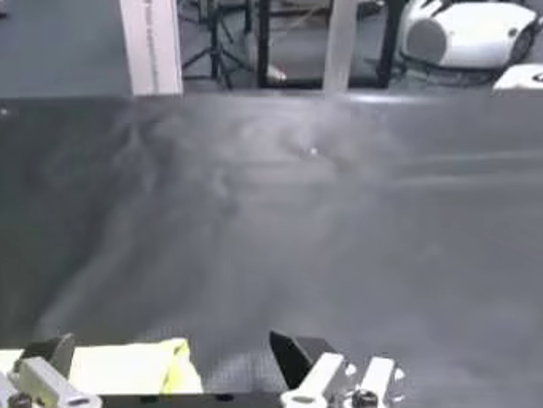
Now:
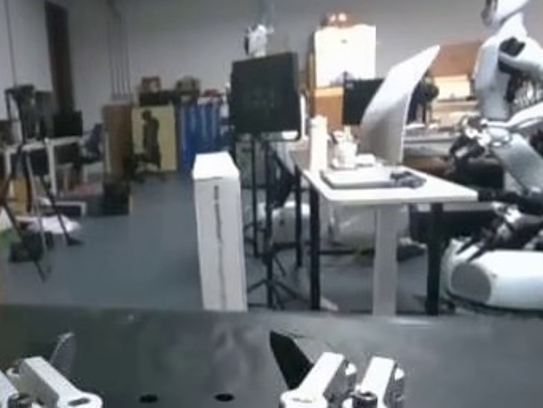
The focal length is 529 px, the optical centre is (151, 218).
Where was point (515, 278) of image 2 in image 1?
[473, 34]
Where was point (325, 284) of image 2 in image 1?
[274, 51]
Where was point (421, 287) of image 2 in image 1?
[374, 50]
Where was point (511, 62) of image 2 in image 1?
out of view
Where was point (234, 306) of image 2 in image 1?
[167, 82]
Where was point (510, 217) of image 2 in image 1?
out of view
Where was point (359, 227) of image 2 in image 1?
out of view
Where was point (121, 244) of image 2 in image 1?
[52, 16]
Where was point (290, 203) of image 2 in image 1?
out of view
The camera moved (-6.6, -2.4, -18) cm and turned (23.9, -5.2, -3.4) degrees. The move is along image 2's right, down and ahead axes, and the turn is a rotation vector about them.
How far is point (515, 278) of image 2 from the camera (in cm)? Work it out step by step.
Same point in image 1: (473, 34)
Lens distortion: small
Without the rotation = (473, 34) rotated by (-23.9, 5.2, 3.4) degrees = (529, 279)
Parallax in x = 529 - 515 = 14 px
Pixels from centre = 529 - 151 = 378 px
Depth = (focal length × move right - pixels from centre × move ahead) / parallax = (529 × (-6.6) - 378 × (-18)) / 14 = (-3491.4 - (-6804)) / 14 = 3312.6 / 14 = 236.6 cm
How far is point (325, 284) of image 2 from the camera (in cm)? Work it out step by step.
Same point in image 1: (274, 51)
Lens distortion: small
Without the rotation = (274, 51) rotated by (-23.9, 5.2, 3.4) degrees = (324, 285)
Parallax in x = 324 - 325 = -1 px, too small to triangulate
Depth ≈ 296.1 cm
